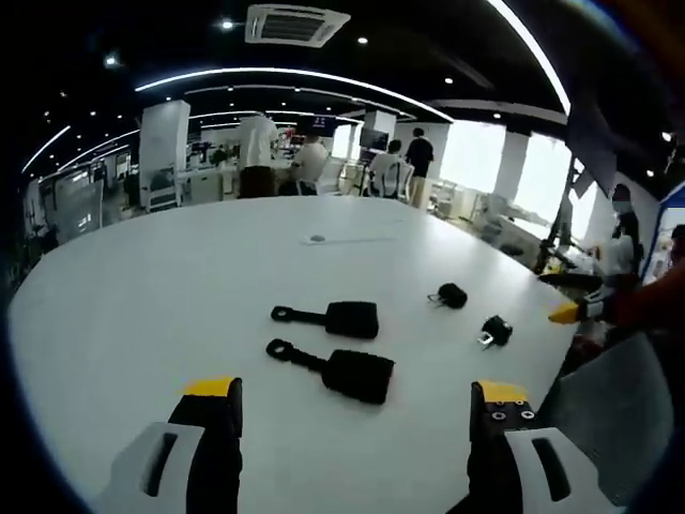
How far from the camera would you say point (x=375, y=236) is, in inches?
23.7
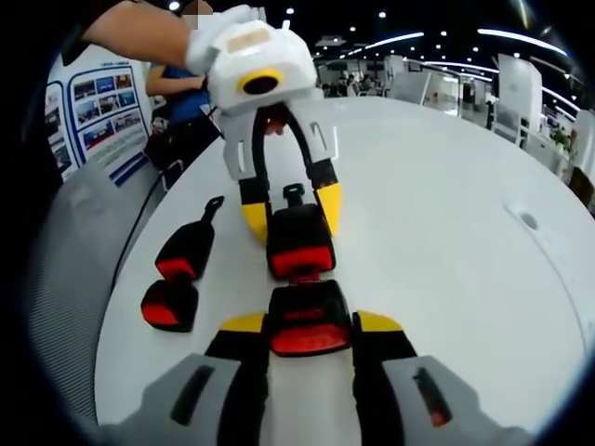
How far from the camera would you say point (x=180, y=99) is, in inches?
26.1
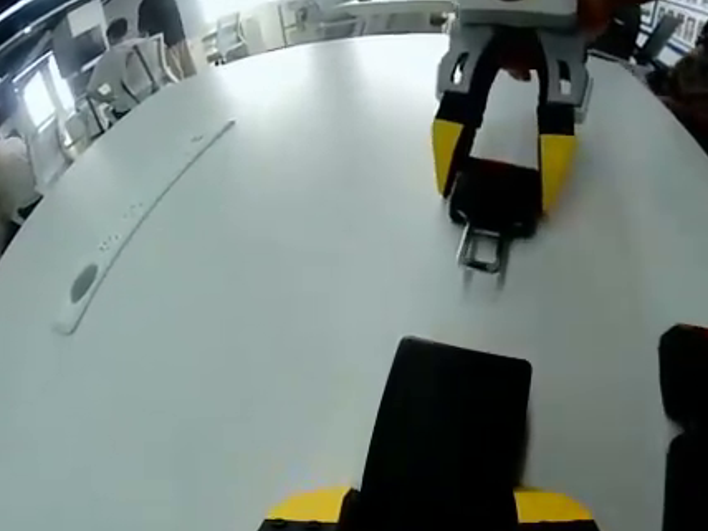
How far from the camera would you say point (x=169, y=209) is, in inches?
11.0
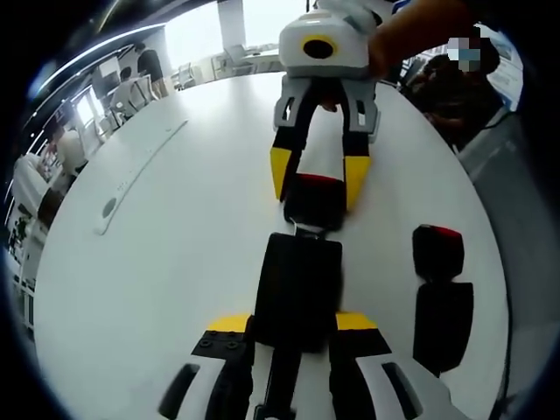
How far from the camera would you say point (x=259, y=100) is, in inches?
13.5
